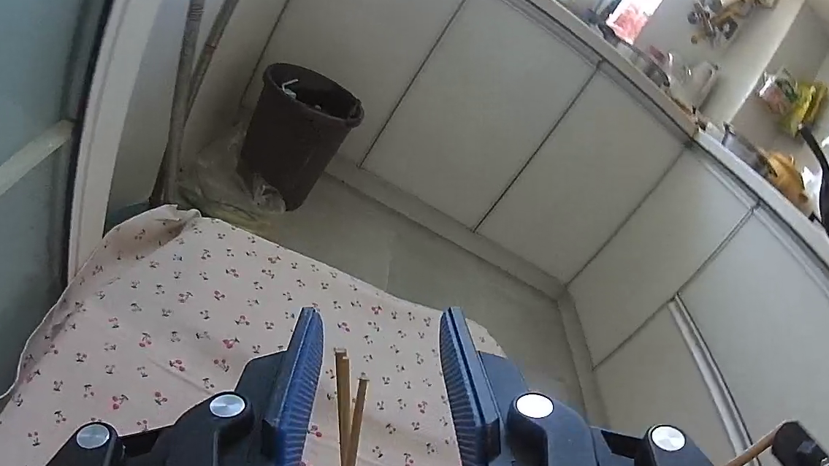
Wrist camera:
The cherry-print cloth @ [163, 319] is fixed in place; which horizontal direction should the dark bin @ [296, 134] be shifted to reach it?
Left
quick one: in the image, would the cherry-print cloth @ [163, 319] go down or up to get to the dark bin @ [296, 134]?
Up
In comparison to the dark bin @ [296, 134], how is the cherry-print cloth @ [163, 319] placed relative to the camera: farther or closer?
Closer
Do you think the dark bin @ [296, 134] is too wide for the gripper fingers if they open to 4.4in? (yes/no)
Yes
